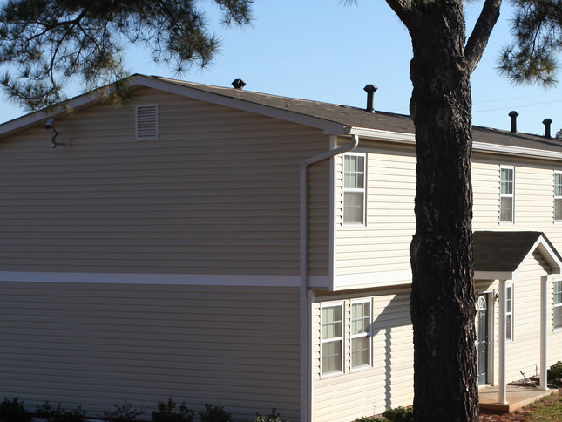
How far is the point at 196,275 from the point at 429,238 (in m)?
6.30

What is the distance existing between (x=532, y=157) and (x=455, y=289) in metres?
11.3

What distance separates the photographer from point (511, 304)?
2194 cm

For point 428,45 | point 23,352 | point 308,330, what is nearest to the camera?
point 428,45

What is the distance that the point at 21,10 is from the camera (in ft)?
44.2

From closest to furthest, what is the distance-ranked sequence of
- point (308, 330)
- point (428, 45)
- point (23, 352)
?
1. point (428, 45)
2. point (308, 330)
3. point (23, 352)

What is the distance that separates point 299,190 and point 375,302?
2951 millimetres

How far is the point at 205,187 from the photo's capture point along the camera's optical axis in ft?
57.8

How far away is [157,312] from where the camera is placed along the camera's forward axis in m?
18.0

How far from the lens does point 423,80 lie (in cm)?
1264

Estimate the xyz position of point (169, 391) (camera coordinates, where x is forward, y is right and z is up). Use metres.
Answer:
(17.71, -2.10, -3.41)

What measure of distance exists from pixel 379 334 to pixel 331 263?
2639 mm

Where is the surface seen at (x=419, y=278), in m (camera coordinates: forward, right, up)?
(12.53, 1.87, -0.91)

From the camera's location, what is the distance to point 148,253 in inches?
717

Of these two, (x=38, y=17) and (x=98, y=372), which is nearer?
(x=38, y=17)

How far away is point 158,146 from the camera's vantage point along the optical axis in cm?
1827

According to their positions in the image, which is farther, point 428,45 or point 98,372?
point 98,372

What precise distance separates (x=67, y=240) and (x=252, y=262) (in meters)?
4.43

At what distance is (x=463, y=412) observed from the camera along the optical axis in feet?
40.4

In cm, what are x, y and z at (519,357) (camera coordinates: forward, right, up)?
(2224, 579, -354)

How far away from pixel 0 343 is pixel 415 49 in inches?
455

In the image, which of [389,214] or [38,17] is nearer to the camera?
[38,17]

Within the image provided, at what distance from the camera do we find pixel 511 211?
22.1 m
